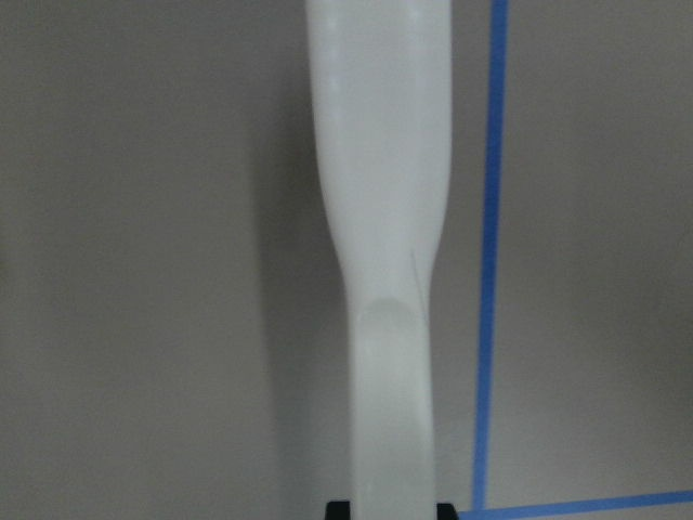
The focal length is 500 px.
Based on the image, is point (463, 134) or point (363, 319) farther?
point (463, 134)

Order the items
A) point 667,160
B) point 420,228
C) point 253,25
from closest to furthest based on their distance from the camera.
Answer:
point 420,228 < point 253,25 < point 667,160

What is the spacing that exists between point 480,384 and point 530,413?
45 mm

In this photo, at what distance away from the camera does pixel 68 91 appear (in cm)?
28.9

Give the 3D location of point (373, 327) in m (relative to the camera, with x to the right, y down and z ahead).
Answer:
(0.008, 0.022, 0.157)

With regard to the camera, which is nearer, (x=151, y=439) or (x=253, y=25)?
(x=253, y=25)

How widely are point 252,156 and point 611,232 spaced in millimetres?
236

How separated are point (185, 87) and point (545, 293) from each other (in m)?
0.261

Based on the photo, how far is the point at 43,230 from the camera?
30.6 centimetres

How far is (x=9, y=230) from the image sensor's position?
30.5cm

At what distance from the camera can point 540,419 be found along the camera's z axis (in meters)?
0.355

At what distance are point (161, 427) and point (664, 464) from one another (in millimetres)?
365

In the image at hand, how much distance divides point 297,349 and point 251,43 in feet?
0.623

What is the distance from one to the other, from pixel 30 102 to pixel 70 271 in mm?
102

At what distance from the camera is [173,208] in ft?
1.006

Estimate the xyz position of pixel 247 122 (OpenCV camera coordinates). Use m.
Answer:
(-0.060, -0.080, 0.297)

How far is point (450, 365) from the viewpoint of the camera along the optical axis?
0.340m

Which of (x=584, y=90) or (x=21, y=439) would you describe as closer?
(x=584, y=90)

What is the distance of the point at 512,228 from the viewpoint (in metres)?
0.322

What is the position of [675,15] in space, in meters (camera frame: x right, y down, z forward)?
(0.197, -0.146, 0.300)

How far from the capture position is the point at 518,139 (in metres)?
0.309

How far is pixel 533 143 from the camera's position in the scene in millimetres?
311

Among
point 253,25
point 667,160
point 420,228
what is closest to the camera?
point 420,228
